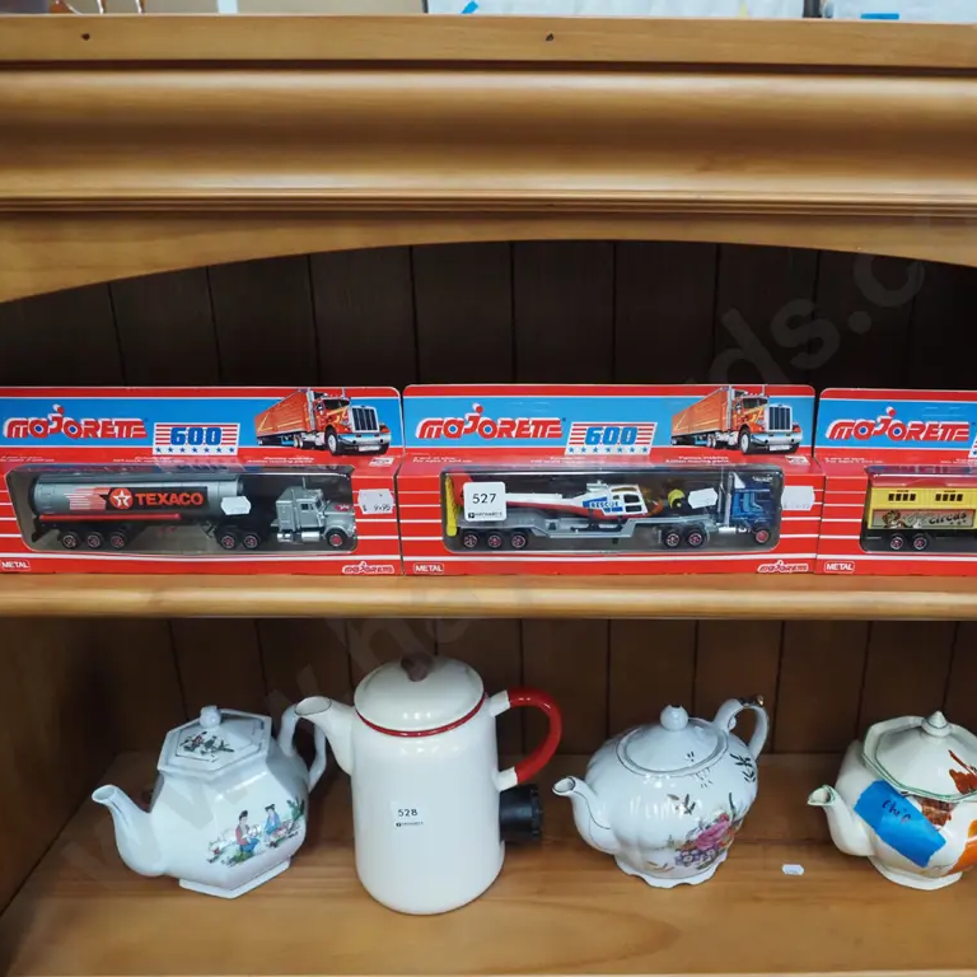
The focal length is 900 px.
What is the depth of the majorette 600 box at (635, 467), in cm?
54.1
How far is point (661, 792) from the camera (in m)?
0.69
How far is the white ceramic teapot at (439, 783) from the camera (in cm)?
69.6
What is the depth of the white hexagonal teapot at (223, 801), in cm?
70.9
